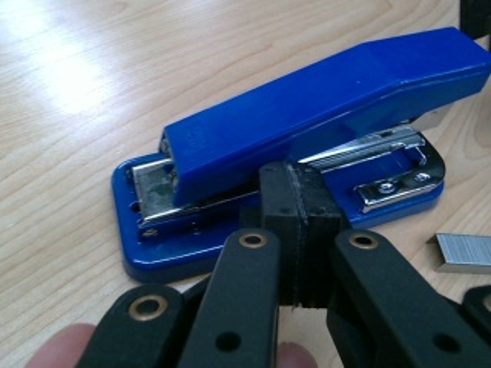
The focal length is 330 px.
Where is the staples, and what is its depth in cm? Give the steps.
Pixel: (485, 253)
Edge pixels: (484, 273), (486, 236)
Size in pixels = sqrt((486 - 484)^2 + (273 - 236)^2) = 37 px
Physical size: about 1.4 cm
Distance from the camera = focal length * physical size / size in pixels = 330 * 1.4 / 37 = 12.5 cm
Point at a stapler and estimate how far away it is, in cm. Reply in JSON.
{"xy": [327, 100], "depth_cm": 10.0}
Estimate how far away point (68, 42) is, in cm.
19.0
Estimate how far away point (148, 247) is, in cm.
10.7
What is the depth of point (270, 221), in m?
0.07
